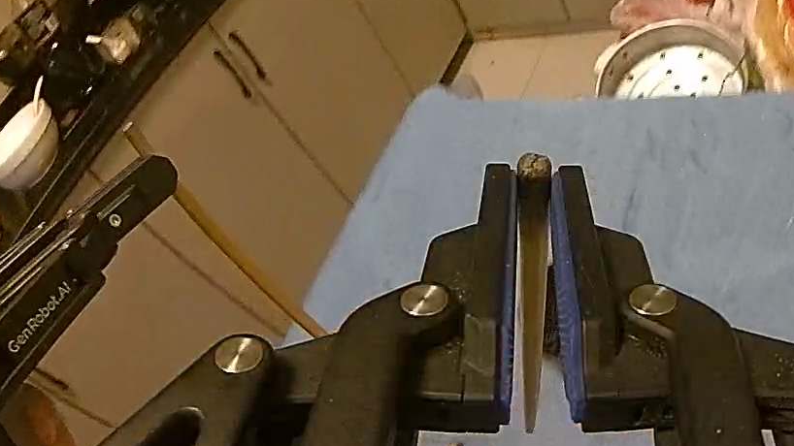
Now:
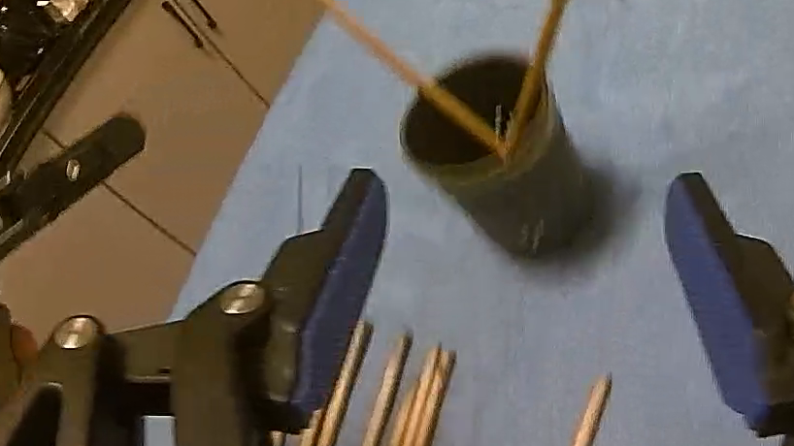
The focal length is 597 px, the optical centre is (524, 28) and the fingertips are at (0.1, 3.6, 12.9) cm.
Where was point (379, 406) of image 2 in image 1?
out of view
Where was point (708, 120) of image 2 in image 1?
[767, 294]
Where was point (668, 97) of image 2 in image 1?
[734, 266]
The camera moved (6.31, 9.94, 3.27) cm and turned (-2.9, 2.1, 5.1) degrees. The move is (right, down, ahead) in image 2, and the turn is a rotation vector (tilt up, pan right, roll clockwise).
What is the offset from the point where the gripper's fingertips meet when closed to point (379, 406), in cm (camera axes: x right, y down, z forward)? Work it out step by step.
Same point in image 1: out of view, so can't triangulate
Estimated depth ~ 28.5 cm
Right of the camera ~ -8.4 cm
Down from the camera ~ 21.8 cm
From the fingertips = (right, down, depth) - fingertips = (-8.4, 21.8, 28.5) - (0.1, 3.6, 12.9) = (-8.5, 18.2, 15.6) cm
Between the fingers? no
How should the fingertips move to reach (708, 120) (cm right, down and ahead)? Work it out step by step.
Same point in image 1: (767, 294)
Lens distortion: too large to triangulate
Estimated depth ~ 35.5 cm
Right of the camera ~ 11.4 cm
Down from the camera ~ 5.7 cm
From the fingertips = (right, down, depth) - fingertips = (11.4, 5.7, 35.5) - (0.1, 3.6, 12.9) = (11.3, 2.1, 22.6) cm
Between the fingers? no
